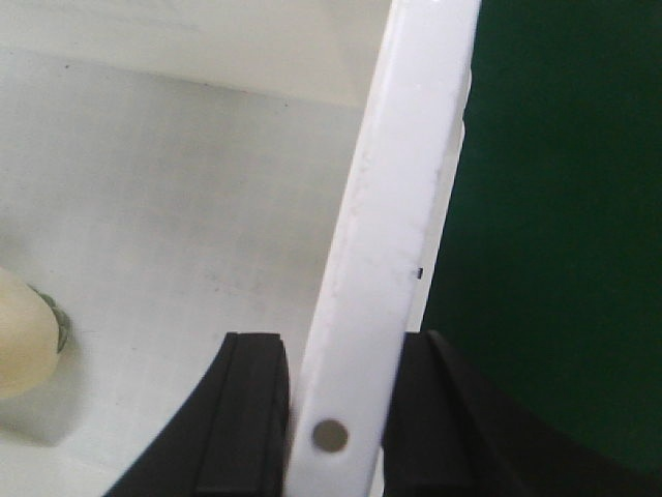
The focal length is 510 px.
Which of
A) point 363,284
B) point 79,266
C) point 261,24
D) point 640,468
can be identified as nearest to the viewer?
point 363,284

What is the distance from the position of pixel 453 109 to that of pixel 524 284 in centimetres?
26.2

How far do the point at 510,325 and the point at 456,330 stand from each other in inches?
1.35

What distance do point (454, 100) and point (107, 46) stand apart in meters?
0.301

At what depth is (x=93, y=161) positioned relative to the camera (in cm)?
35.6

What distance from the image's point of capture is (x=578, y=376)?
0.317 meters

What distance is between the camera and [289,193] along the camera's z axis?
32.8 centimetres

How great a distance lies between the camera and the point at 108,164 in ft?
1.161

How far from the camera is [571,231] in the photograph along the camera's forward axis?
1.091 ft

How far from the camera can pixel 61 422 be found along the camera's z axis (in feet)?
1.087

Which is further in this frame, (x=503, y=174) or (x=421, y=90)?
(x=503, y=174)

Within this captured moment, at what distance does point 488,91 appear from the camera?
35.2cm

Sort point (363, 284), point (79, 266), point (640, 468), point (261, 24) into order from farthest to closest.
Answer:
point (79, 266) → point (640, 468) → point (261, 24) → point (363, 284)

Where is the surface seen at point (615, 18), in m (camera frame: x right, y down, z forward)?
(0.195, -0.148, 0.355)

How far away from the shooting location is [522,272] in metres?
0.330

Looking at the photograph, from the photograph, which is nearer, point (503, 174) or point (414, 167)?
point (414, 167)

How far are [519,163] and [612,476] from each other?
0.301 m

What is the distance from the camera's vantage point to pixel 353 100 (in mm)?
314

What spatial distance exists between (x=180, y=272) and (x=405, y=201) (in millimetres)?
271

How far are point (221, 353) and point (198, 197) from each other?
10.01 inches

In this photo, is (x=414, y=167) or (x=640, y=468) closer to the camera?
(x=414, y=167)

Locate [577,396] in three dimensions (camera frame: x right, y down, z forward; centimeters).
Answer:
(15.0, 9.9, 31.5)

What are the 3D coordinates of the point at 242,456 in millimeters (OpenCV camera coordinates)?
(-13, 32, 73)
